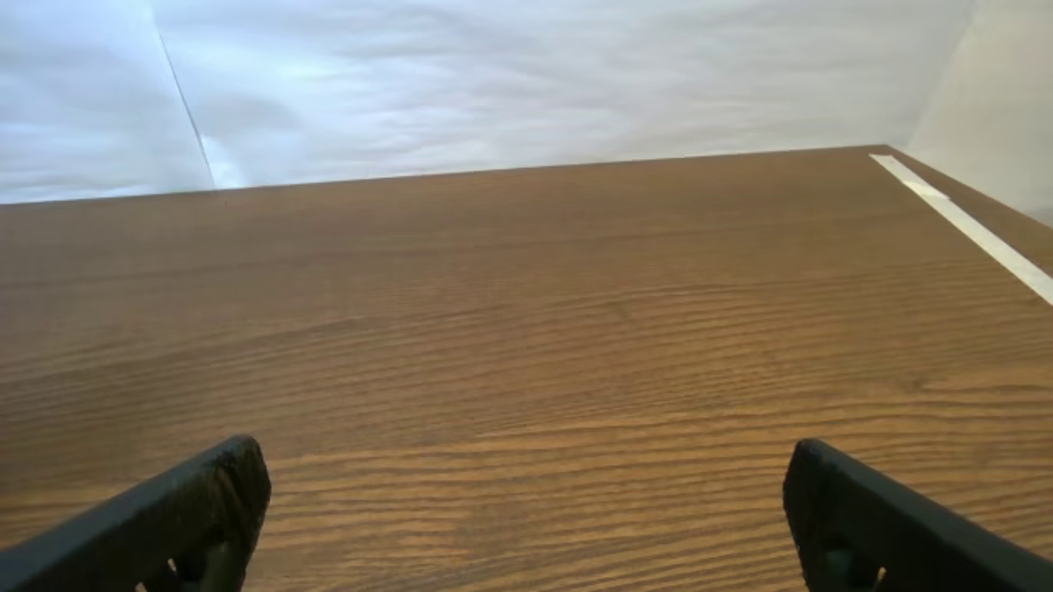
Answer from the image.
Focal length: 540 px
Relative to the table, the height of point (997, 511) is 0.0 cm.
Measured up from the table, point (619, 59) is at 11.5 cm.
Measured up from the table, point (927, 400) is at 0.0 cm.
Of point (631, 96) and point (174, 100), point (174, 100) is higher.
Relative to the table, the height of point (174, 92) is 10.4 cm.
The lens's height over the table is 24.5 cm.
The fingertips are 16.1 cm off the table.
